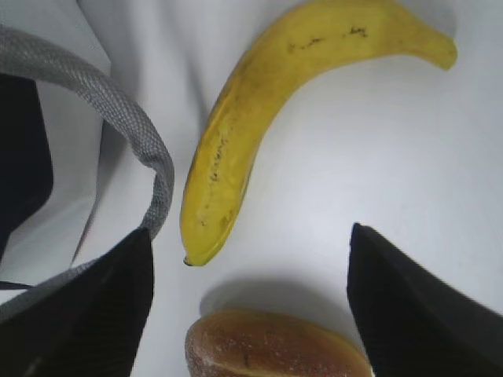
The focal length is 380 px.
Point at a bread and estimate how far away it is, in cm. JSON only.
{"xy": [276, 345], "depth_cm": 22.5}
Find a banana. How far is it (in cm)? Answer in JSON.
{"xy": [259, 118], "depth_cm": 20.8}
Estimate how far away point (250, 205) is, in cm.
25.8
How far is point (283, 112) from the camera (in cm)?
23.7
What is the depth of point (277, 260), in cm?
26.2
